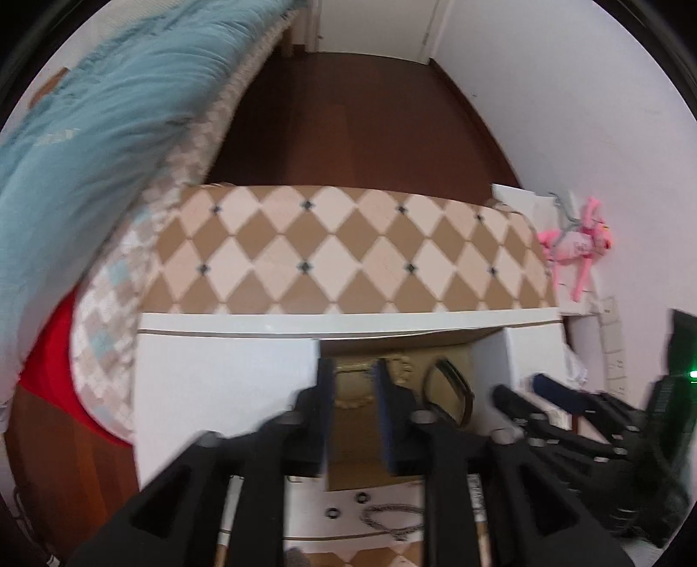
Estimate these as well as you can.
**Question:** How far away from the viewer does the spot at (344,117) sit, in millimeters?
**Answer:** 1054 mm

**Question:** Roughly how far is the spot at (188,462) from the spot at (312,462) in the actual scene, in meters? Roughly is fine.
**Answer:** 0.04 m

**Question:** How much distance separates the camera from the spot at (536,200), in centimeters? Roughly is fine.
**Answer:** 70 cm

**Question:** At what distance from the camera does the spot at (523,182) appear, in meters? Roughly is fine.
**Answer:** 0.92 m

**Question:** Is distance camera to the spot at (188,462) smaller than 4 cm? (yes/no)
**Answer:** No

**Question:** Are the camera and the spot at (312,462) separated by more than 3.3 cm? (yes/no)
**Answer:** Yes

